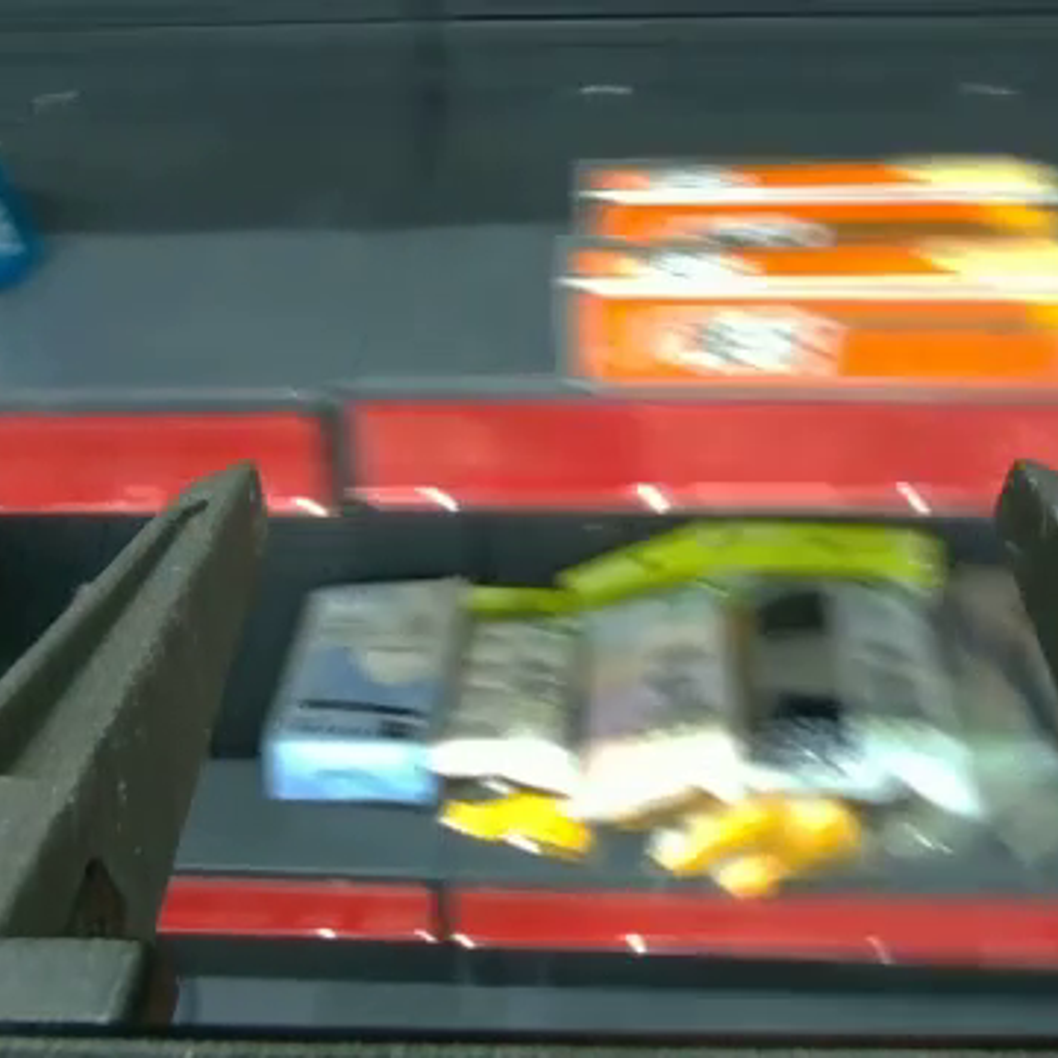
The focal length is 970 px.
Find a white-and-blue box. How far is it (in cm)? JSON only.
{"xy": [374, 656], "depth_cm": 75.6}
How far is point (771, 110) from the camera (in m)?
0.577
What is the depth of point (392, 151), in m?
0.552
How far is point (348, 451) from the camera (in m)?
0.368
